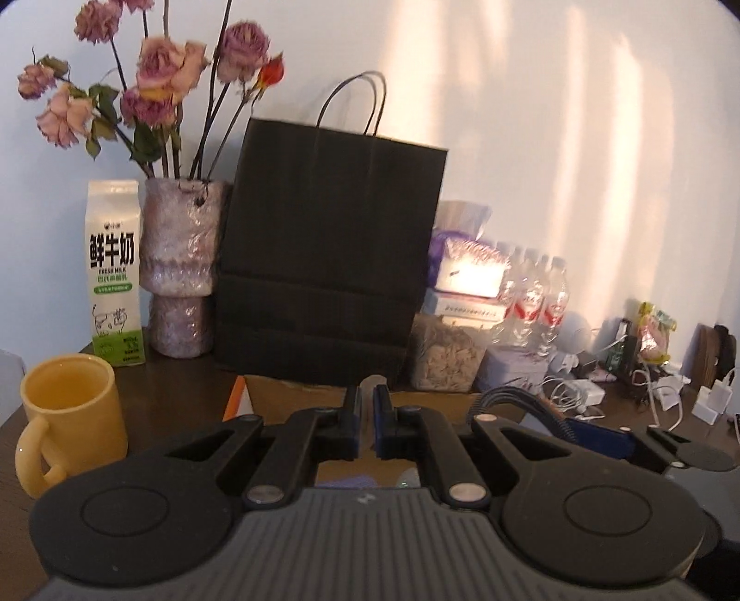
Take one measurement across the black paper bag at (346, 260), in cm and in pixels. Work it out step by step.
Physical size ≈ 26.5 cm
Opposite edges: (221, 241), (427, 273)
Size in the image = √((427 - 221)² + (273 - 241)²) = 208 px
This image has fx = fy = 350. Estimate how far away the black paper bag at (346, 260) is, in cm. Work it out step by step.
Depth = focal length · physical size / size in the image = 350 · 26.5 / 208 = 44.6 cm
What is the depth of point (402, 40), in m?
0.438
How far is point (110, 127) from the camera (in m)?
0.288
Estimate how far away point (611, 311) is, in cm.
66.5
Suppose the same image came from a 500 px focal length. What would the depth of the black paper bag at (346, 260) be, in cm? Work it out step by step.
Depth = focal length · physical size / size in the image = 500 · 26.5 / 208 = 63.7 cm
